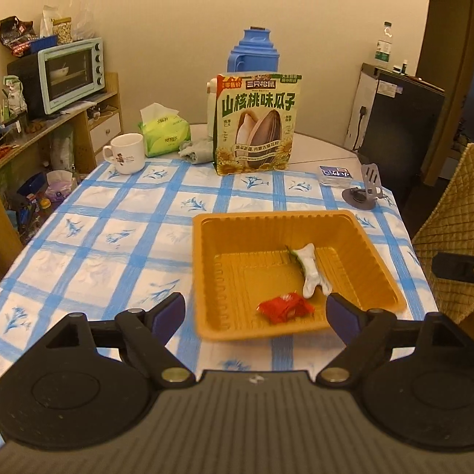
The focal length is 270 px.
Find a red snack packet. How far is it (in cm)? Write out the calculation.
Pixel: (288, 306)
Endpoints: (263, 314), (307, 302)
Span in the image = √((307 - 263)² + (314 - 302)²) = 46 px
True span ≈ 6.4 cm
Depth = focal length × true span / span in the image = 270 × 6.4 / 46 = 37.6 cm
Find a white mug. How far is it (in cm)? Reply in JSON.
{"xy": [128, 154], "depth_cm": 58.0}
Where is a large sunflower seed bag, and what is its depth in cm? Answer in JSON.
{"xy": [255, 104], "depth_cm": 54.7}
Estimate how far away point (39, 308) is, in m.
0.315
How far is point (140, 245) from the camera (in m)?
0.445
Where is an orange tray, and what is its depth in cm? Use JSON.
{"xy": [243, 262], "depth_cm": 44.0}
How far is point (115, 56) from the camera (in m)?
1.064
